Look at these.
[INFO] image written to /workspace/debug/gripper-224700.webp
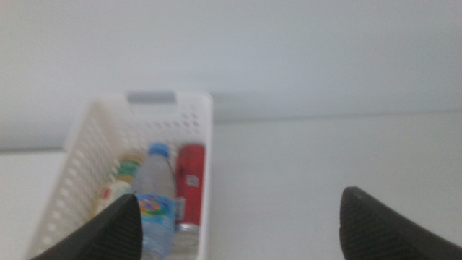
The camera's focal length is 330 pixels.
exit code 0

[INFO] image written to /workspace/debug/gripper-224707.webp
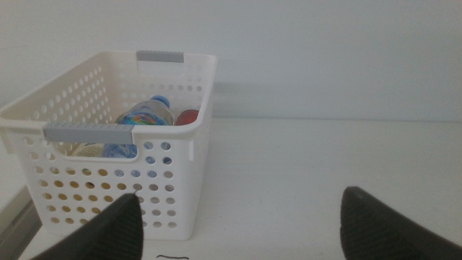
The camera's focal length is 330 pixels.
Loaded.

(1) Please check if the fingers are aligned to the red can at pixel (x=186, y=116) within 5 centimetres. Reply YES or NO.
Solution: NO
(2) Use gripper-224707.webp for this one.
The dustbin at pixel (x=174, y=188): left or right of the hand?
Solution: left
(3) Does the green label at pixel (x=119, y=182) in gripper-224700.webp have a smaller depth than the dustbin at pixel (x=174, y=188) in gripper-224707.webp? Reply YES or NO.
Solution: NO
